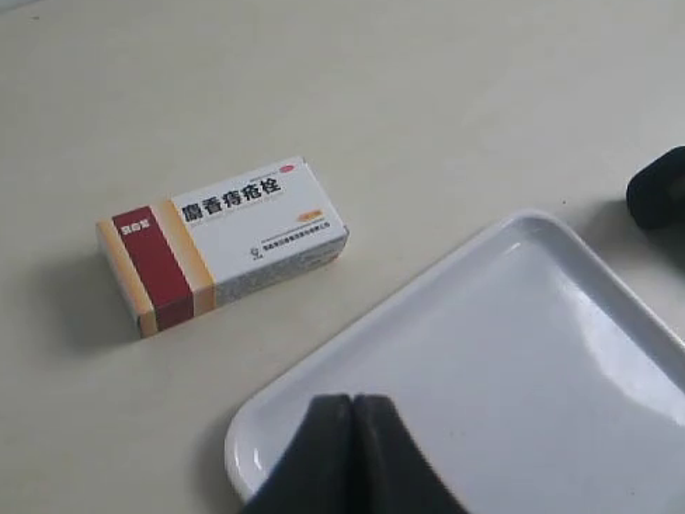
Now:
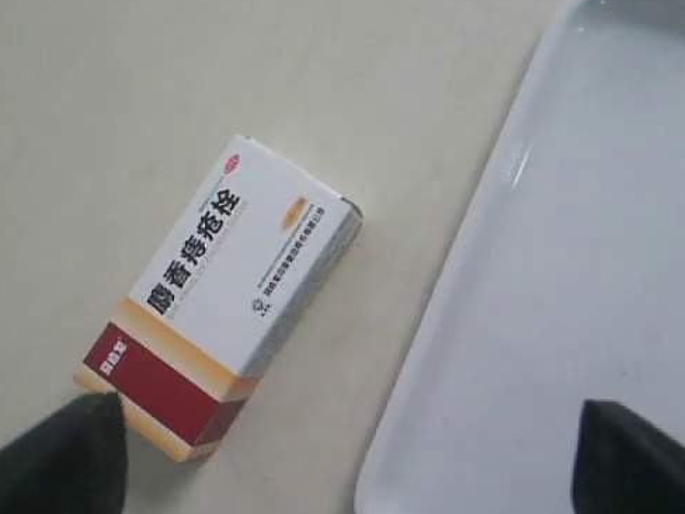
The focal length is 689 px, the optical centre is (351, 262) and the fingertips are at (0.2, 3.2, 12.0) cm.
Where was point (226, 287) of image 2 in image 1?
[239, 230]
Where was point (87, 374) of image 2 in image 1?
[109, 226]
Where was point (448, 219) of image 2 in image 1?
[388, 287]
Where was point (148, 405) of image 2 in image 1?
[140, 265]
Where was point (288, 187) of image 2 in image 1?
[314, 201]
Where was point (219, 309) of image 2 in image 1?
[226, 240]
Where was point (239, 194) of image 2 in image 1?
[281, 187]
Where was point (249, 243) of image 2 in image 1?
[270, 215]
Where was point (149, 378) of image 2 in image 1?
[152, 251]
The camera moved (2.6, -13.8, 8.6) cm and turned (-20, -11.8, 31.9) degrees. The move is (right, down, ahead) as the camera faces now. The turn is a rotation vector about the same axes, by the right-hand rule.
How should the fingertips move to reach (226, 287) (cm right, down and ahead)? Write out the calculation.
Same point in image 1: (239, 230)
Lens distortion: small
Corrected for the turn = (239, 230) rotated by (20, 11.8, -31.9) degrees = (305, 19)
Parallax in y = 19 - 287 = -268 px
Pixels from centre = 19 - 262 = -243 px
Depth = (focal length * move down - pixels from centre * move ahead) / parallax = (689 * (-13.8) - (-243) * 8.6) / (-268) = (-9508.2 - (-2089.8)) / (-268) = -7418.4 / (-268) = 27.7 cm
Right of the camera = (x - centre x) * depth / focal length = (226 - 351) * 27.7 / 689 = -5.0 cm
Down from the camera = (y - centre y) * depth / focal length = (287 - 262) * 27.7 / 689 = 1.0 cm
Offset = (right, down, depth) - fingertips = (-5.0, 1.0, 27.7) - (0.2, 3.2, 12.0) = (-5.2, -2.2, 15.7) cm
Between the fingers? no
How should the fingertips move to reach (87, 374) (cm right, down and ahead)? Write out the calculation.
Same point in image 1: (109, 226)
Lens distortion: small
Corrected for the turn = (109, 226) rotated by (20, 11.8, -31.9) degrees = (198, 91)
Parallax in y = 91 - 374 = -283 px
Pixels from centre = 91 - 262 = -171 px
Depth = (focal length * move down - pixels from centre * move ahead) / parallax = (689 * (-13.8) - (-171) * 8.6) / (-283) = (-9508.2 - (-1470.6)) / (-283) = -8037.6 / (-283) = 28.4 cm
Right of the camera = (x - centre x) * depth / focal length = (87 - 351) * 28.4 / 689 = -10.9 cm
Down from the camera = (y - centre y) * depth / focal length = (374 - 262) * 28.4 / 689 = 4.6 cm
Offset = (right, down, depth) - fingertips = (-10.9, 4.6, 28.4) - (0.2, 3.2, 12.0) = (-11.1, 1.4, 16.4) cm
Between the fingers? no
